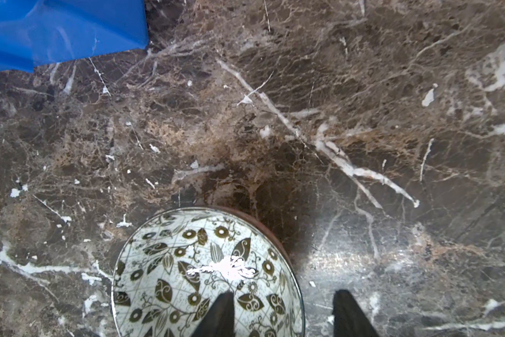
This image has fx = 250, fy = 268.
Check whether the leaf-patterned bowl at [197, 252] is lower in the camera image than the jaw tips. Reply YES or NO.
NO.
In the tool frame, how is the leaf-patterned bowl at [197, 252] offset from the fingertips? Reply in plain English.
Using the gripper's own axes, the move from the fingertips to the leaf-patterned bowl at [197, 252] is 6.4 cm to the left, 5.8 cm down and 8.2 cm forward.
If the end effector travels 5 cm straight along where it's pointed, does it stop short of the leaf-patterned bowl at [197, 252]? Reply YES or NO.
YES
